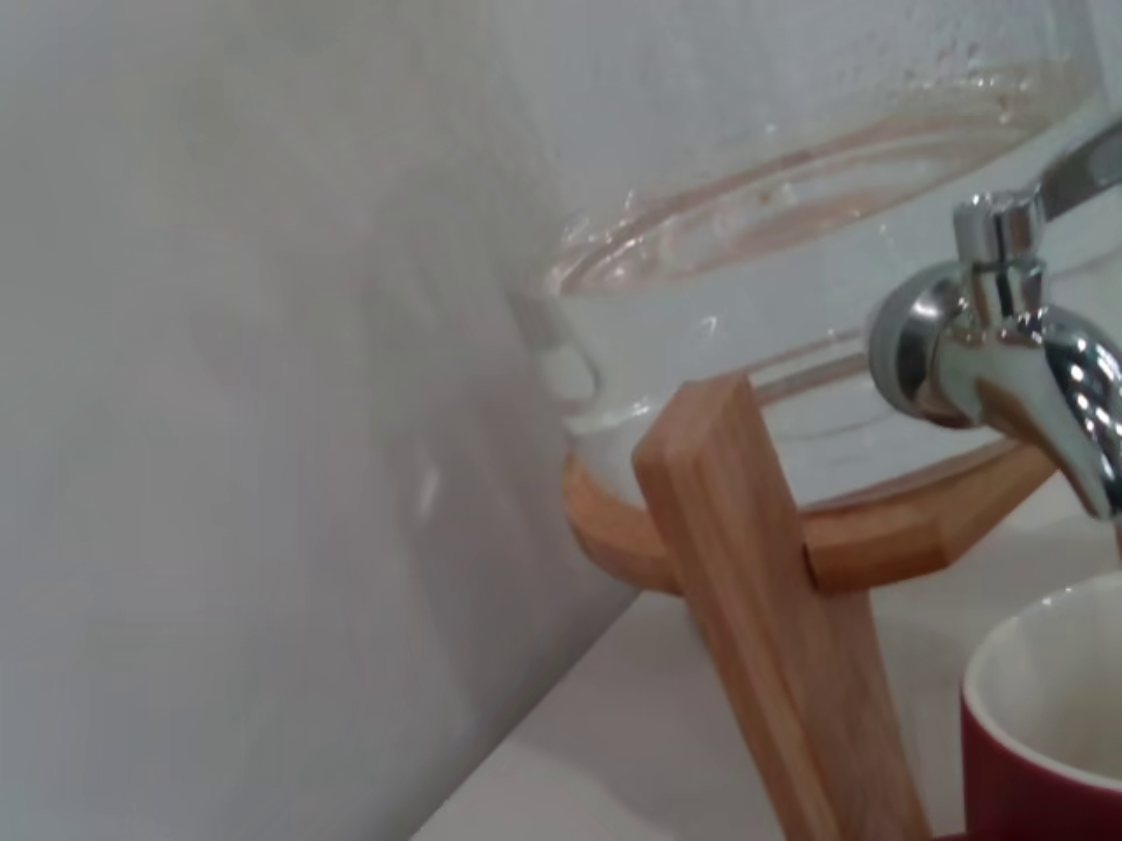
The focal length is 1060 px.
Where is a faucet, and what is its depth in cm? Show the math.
Pixel: (972, 349)
Endpoints: (872, 318), (1087, 318)
Size in pixels = 1087 - 872 = 215 px
Physical size ≈ 3.9 cm
Distance = focal length · physical size / size in pixels = 1060 · 3.9 / 215 = 19.2 cm
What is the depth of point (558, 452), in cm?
40.6
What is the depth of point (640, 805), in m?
0.318
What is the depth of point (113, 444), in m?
0.286
